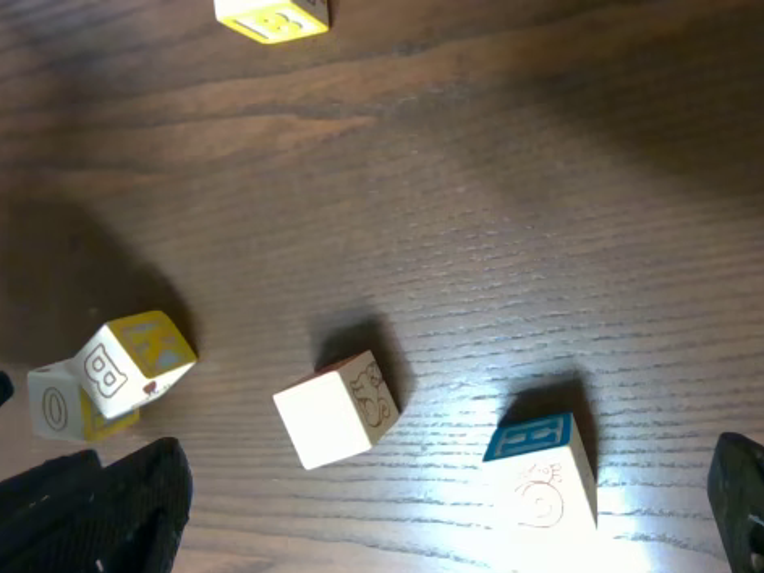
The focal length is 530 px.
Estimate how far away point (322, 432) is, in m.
0.187
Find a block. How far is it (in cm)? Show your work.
Location: (337, 410)
Opposite edges: (290, 434), (389, 390)
Span in the image = √((389 - 290)² + (434 - 390)²) = 108 px
Actual span ≈ 4.0 cm
Distance = focal length · actual span / span in the image = 530 · 4.0 / 108 = 19.6 cm
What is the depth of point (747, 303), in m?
0.169
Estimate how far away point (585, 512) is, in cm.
16.3
